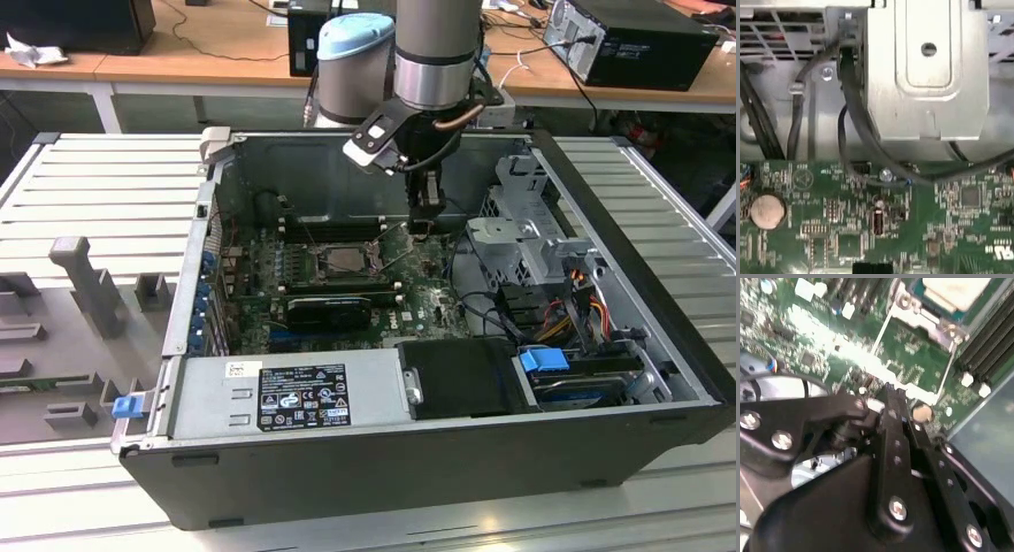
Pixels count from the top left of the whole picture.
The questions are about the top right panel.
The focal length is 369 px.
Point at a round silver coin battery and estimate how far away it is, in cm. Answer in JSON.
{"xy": [768, 209], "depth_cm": 21.6}
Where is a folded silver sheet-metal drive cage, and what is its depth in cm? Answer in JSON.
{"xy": [928, 50], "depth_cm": 14.6}
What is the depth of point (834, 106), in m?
0.239
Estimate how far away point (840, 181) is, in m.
0.223
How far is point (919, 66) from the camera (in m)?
0.145
